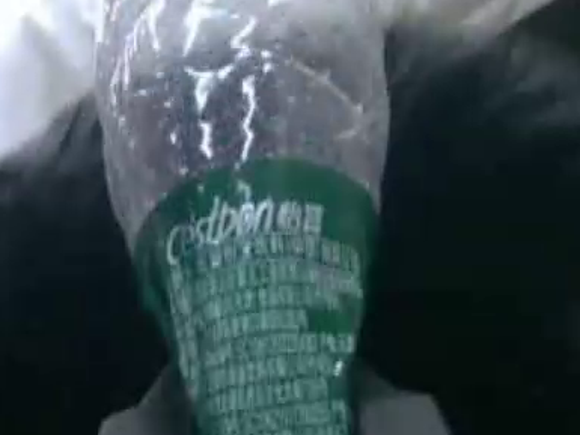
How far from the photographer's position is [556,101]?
0.616 ft

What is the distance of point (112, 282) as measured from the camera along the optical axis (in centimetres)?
22.3

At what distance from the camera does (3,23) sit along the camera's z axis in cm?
61.6

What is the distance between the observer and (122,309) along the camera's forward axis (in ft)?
0.734

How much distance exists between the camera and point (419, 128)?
0.656 ft

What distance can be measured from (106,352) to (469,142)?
0.115m

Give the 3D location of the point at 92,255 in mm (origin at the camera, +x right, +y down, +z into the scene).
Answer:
(-60, 8, 221)

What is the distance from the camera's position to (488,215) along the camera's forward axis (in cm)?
20.0

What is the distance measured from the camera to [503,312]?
0.670 feet

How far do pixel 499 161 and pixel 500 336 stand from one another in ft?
0.120

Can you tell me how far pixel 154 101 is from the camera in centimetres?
12.0

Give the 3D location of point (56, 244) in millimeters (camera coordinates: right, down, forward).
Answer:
(-71, 6, 218)

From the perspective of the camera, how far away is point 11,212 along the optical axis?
216mm

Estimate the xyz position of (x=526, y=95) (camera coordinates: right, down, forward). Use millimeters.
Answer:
(56, -22, 190)
